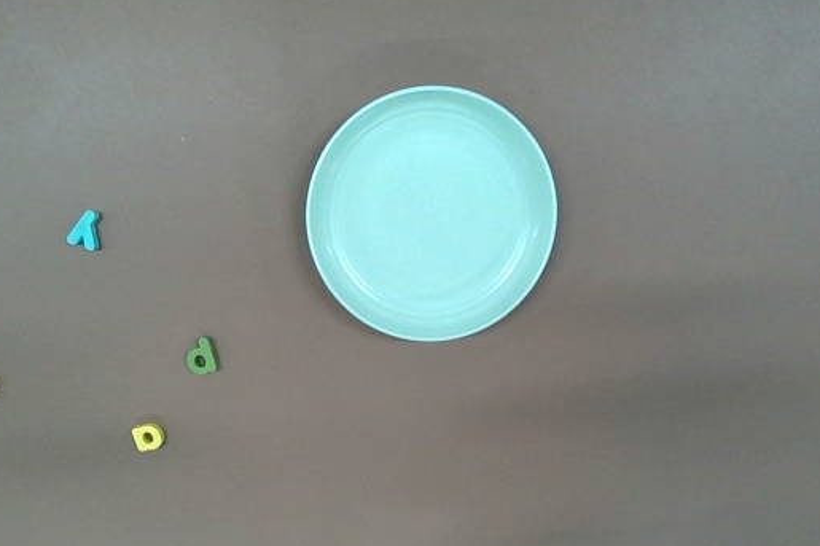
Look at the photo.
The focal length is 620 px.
- Tell me the distance from the viewpoint to the blue plate @ 433,206. Give it in centimetres.
= 50.6
- Hey, how wide's the blue plate @ 433,206 (centimetres)?
= 19.8
